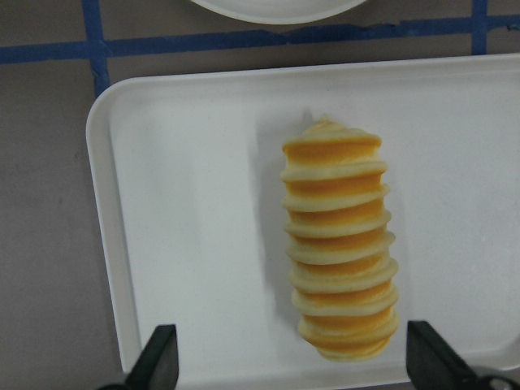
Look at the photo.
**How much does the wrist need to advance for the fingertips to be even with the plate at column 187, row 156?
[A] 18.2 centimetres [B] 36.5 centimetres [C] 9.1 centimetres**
C

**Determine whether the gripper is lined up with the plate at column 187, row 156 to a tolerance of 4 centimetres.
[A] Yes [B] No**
B

